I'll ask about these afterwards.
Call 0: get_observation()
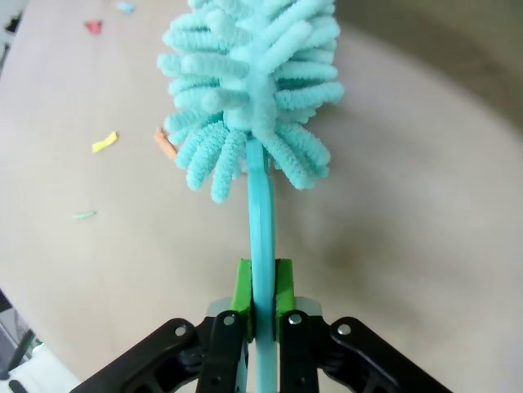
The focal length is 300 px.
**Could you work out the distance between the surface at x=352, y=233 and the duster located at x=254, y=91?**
0.108 m

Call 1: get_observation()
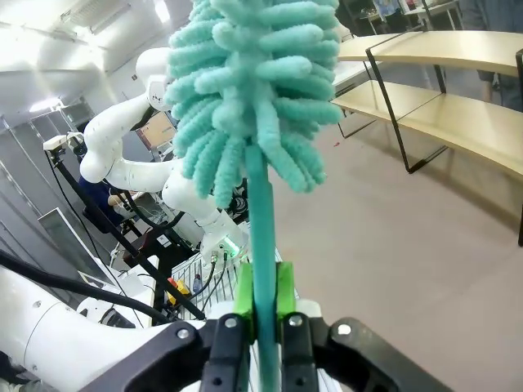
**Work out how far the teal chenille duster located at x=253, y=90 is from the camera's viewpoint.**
0.097 m

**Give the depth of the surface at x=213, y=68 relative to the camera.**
0.101 m

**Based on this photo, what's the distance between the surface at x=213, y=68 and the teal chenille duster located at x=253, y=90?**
0.019 m

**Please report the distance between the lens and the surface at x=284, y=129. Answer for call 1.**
0.106 m

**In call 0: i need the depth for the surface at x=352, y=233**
0.172 m

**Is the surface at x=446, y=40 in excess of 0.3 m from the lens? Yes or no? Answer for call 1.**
yes

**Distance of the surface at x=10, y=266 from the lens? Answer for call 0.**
0.289 m

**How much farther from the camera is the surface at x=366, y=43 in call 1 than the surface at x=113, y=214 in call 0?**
0.511 m

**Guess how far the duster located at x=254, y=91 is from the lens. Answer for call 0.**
0.103 m

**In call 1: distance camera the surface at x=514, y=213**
0.454 m

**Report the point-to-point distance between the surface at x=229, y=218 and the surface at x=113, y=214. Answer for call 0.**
0.103 m

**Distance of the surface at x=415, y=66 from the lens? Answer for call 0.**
0.150 m

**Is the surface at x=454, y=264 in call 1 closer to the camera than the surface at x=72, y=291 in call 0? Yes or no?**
no

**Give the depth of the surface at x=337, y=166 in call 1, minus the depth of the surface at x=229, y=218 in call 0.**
0.782 m

